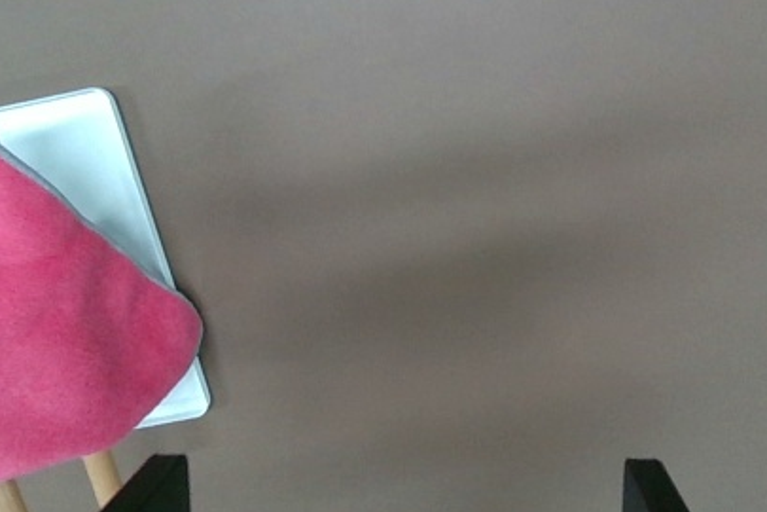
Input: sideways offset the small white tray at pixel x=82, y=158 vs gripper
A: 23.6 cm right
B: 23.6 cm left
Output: B: 23.6 cm left
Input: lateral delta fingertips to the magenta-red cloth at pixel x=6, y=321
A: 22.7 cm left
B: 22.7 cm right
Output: A: 22.7 cm left
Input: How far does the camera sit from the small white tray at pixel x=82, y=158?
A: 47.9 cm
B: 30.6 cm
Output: A: 47.9 cm
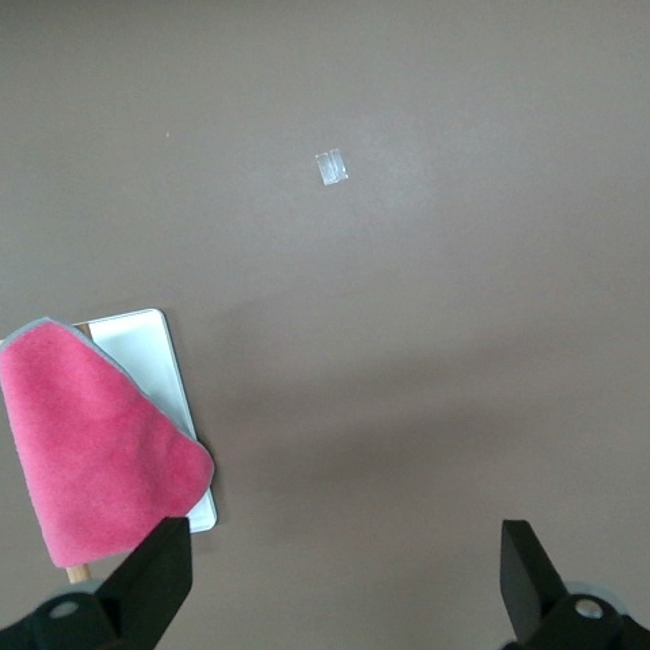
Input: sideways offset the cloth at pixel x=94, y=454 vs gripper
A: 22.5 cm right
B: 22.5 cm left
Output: B: 22.5 cm left
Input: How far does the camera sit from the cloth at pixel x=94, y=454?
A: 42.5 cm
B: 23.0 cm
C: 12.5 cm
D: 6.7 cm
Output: A: 42.5 cm
